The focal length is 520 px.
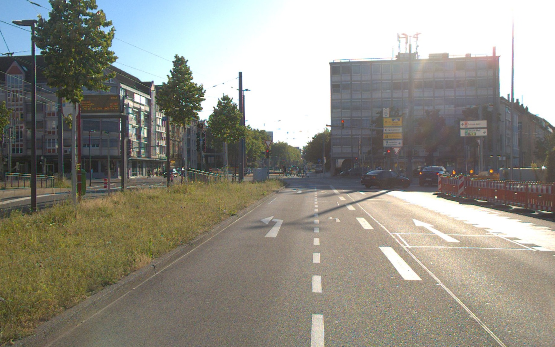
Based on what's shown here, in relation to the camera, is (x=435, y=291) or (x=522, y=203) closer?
(x=435, y=291)

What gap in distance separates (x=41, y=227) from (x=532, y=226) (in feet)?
39.9

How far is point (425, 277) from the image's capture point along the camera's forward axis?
738cm

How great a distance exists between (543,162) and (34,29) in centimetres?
2955

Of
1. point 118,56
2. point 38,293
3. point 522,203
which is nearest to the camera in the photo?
point 38,293

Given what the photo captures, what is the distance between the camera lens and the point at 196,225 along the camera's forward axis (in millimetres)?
10923

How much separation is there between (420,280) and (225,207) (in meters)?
9.23

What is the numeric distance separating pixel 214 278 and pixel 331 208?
1285 cm

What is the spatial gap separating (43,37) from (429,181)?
127 feet

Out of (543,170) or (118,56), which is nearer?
(118,56)

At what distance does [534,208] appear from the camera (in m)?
20.5

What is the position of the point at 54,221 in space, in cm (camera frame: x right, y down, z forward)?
(-462, 94, 1086)

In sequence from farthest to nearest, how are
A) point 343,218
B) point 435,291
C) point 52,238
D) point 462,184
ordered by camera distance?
point 462,184
point 343,218
point 52,238
point 435,291

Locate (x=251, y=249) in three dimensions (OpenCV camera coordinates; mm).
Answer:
(-483, 1354, 9752)

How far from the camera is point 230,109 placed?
31034 mm

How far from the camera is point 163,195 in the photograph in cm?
1835

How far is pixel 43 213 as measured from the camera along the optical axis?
1274cm

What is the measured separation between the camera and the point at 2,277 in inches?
235

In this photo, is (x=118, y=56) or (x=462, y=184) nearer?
(x=118, y=56)

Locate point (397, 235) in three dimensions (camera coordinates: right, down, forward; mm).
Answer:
(2787, 1356, 12013)

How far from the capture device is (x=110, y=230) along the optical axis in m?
10.7

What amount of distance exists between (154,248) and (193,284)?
1.69m

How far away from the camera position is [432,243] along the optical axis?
35.4ft
